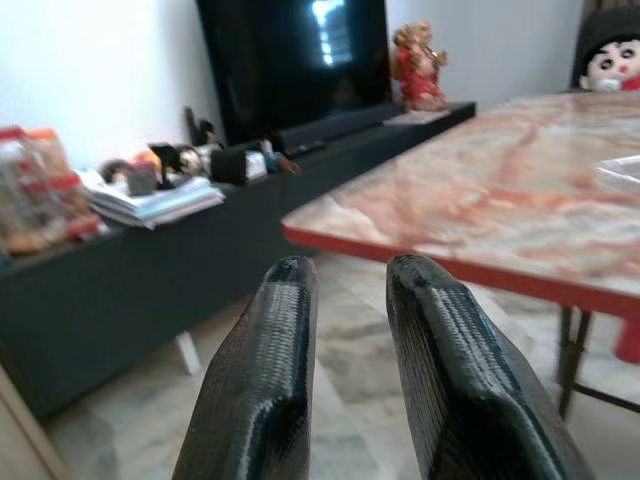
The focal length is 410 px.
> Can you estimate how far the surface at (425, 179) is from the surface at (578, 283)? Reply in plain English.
About 26.1 cm.
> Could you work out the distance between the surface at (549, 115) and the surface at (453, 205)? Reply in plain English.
I'd say 48.5 cm.
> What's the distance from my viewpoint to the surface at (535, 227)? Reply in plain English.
Roughly 32.3 cm.
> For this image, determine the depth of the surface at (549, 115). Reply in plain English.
Depth: 73.8 cm.
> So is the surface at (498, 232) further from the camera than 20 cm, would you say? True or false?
True
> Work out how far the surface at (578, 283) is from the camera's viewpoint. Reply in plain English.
That's 24.5 cm.
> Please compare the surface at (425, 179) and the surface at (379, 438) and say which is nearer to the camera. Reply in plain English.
Pretty sure it's the surface at (425, 179).
